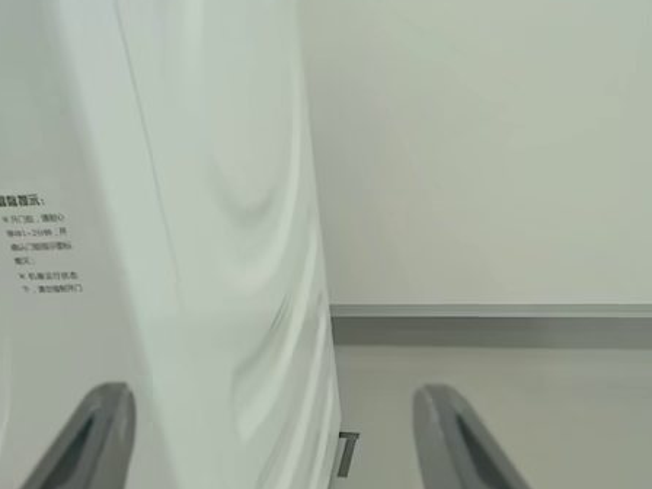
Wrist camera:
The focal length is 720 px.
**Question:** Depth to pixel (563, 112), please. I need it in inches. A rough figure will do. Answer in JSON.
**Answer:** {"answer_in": 33}

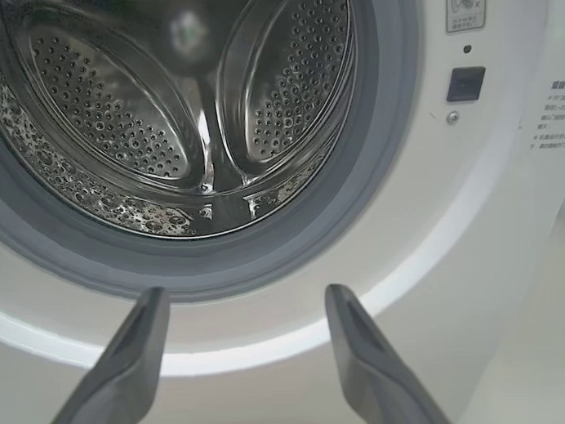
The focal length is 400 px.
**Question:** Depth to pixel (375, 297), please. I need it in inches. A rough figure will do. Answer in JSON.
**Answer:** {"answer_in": 13}

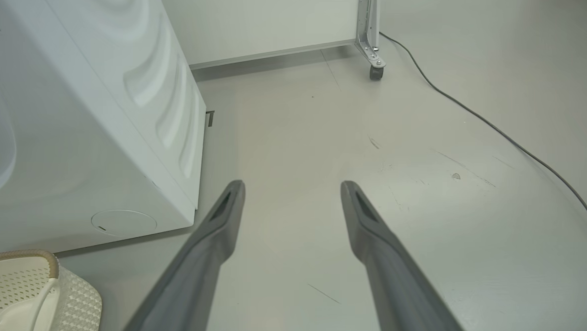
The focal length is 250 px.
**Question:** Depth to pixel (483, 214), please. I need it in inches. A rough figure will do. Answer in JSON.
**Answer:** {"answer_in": 20}

